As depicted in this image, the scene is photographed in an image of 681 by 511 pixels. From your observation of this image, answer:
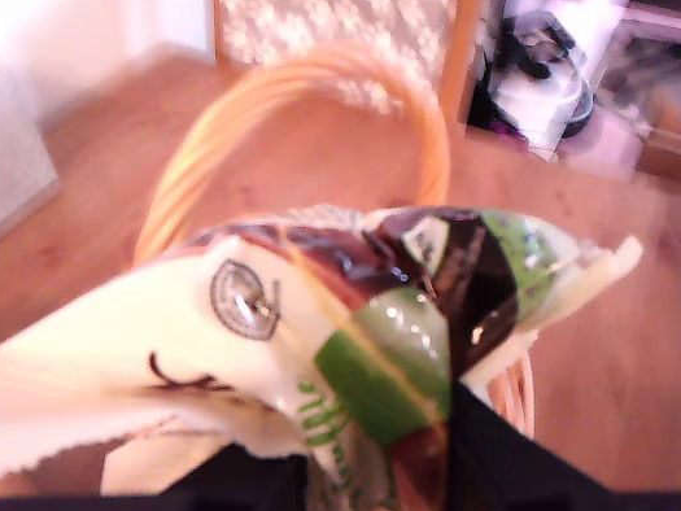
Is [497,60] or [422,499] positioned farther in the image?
[497,60]

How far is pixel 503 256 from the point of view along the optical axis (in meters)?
0.103

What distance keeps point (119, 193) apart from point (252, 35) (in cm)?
25.8

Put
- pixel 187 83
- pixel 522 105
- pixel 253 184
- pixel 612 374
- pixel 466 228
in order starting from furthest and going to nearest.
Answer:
pixel 522 105 → pixel 187 83 → pixel 253 184 → pixel 612 374 → pixel 466 228

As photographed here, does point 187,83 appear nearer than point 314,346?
No

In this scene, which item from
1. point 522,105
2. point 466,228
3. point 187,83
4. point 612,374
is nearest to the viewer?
point 466,228

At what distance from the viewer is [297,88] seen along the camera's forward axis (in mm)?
211

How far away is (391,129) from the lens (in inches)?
25.07

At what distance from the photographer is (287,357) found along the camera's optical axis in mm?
86

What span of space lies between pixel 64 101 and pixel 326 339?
665 millimetres

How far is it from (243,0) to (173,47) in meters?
0.138

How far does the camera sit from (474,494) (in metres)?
0.089

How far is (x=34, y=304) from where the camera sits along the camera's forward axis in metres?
0.491

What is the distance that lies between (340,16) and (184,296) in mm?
612

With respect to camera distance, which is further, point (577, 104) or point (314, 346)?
point (577, 104)

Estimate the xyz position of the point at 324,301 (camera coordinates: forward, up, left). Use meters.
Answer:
(0.086, -0.007, 0.002)

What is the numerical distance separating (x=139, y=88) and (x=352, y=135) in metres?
0.287

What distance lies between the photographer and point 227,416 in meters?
0.087

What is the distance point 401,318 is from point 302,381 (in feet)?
0.056

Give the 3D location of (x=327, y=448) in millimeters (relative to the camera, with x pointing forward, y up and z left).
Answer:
(88, -29, 2)

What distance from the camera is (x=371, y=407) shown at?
0.089 m

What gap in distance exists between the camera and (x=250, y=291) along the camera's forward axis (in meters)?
0.086

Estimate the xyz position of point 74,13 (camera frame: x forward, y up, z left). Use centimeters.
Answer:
(63.4, 25.7, 28.2)
